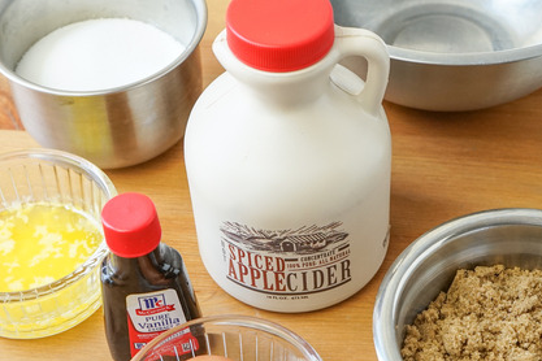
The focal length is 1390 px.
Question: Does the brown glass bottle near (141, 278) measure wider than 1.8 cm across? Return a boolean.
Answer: True

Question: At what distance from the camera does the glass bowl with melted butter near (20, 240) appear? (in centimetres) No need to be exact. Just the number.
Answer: 60

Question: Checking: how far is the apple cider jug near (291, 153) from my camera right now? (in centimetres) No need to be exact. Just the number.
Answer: 54

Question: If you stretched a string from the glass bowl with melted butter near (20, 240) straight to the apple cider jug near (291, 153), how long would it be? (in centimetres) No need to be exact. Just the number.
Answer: 14

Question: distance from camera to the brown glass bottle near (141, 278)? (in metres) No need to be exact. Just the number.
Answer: 0.54

